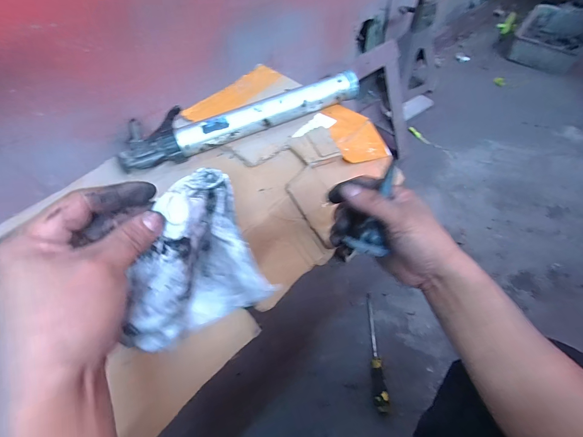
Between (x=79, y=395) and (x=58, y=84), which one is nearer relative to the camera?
(x=79, y=395)

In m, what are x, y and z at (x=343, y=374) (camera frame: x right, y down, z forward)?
(0.118, 0.353, 0.647)

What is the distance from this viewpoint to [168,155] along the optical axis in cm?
51.3

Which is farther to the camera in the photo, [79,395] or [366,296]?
[366,296]

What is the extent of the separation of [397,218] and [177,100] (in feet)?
2.02

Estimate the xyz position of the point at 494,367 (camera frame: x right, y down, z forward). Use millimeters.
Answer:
(186, 136, 258)

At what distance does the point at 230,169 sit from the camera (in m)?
0.52

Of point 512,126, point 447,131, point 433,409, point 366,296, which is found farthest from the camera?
point 447,131

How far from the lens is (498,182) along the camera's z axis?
846 millimetres

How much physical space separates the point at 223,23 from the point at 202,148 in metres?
0.35

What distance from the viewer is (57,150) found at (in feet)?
1.95

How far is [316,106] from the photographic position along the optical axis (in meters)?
0.55

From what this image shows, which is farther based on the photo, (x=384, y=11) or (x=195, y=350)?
(x=384, y=11)

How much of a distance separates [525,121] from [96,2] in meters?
1.21

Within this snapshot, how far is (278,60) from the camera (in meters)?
0.80

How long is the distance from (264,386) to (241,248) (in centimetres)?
50.8

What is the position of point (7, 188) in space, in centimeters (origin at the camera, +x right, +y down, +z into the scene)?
(-57.0, -6.1, 57.5)

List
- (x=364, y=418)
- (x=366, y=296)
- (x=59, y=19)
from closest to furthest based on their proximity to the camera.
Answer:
(x=59, y=19) < (x=364, y=418) < (x=366, y=296)

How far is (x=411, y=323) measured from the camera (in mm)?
670

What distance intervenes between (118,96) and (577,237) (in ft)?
3.88

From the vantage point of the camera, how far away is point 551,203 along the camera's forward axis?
807 mm

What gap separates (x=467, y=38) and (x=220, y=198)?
1.65m

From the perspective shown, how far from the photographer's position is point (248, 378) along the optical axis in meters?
0.67
